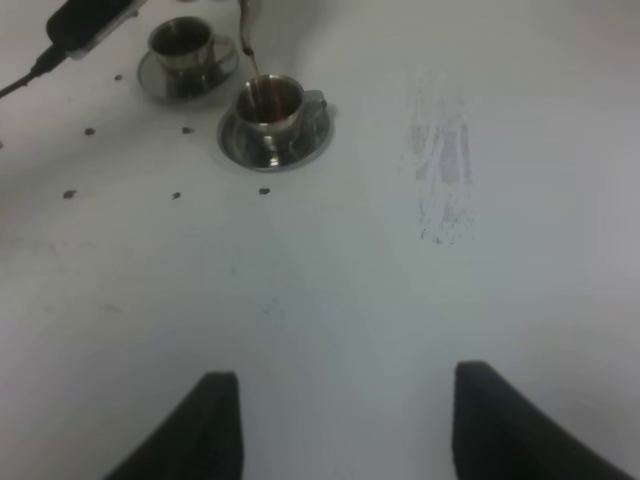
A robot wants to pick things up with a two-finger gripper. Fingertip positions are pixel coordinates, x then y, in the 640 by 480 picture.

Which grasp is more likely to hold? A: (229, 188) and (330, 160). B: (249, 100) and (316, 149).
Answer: B

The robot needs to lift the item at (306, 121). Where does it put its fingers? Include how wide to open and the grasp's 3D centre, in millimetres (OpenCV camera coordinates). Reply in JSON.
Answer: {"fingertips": [[233, 155], [330, 129]], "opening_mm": 80, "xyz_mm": [-28, -81, 480]}

